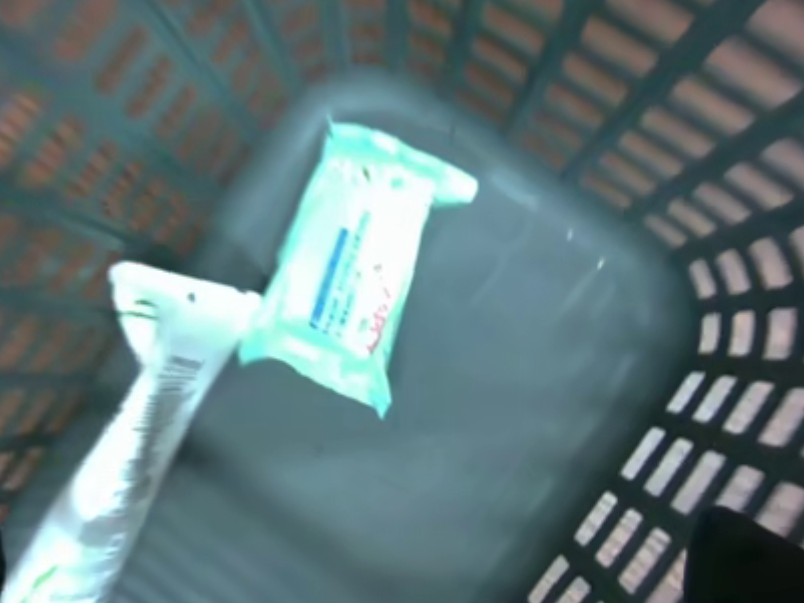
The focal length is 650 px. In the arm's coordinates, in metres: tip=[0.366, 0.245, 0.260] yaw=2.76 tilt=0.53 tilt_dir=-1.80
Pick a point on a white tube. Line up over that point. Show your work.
White tube: at (123, 459)
Going straight down, the gripper lands at: (369, 408)
Gap right in the picture ≈ -0.107 m
Gap up in the picture ≈ -0.021 m
Picture right, in the arm's axes = (cos(yaw), sin(yaw)) = (cos(2.76), sin(2.76)) = (-0.928, 0.372)
Picture up, in the arm's axes = (-sin(yaw), cos(yaw)) = (-0.372, -0.928)
Move = gap right × picture right + gap up × picture up = -0.107 × (-0.928, 0.372) + (-0.021) × (-0.372, -0.928) = (0.107, -0.020) m
New position = tip + move = (0.366, 0.245) + (0.107, -0.020) = (0.473, 0.225) m
Length of the move = √(0.107² + (-0.020)²) = 0.109 m
Lined up already (within 0.02 m)? 0.109 ≥ 0.02, so no
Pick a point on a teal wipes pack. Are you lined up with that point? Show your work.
Teal wipes pack: at (351, 269)
Going straight down, the gripper lands at: (369, 408)
Gap right in the picture ≈ -0.008 m
Gap up in the picture ≈ 0.066 m
Picture right, in the arm's axes = (cos(yaw), sin(yaw)) = (cos(2.76), sin(2.76)) = (-0.928, 0.372)
Picture up, in the arm's axes = (-sin(yaw), cos(yaw)) = (-0.372, -0.928)
Move = gap right × picture right + gap up × picture up = -0.008 × (-0.928, 0.372) + 0.066 × (-0.372, -0.928) = (-0.017, -0.064) m
New position = tip + move = (0.366, 0.245) + (-0.017, -0.064) = (0.349, 0.181) m
Length of the move = √((-0.017)² + (-0.064)²) = 0.066 m
Lined up (within 0.02 m)? 0.066 ≥ 0.02, so no
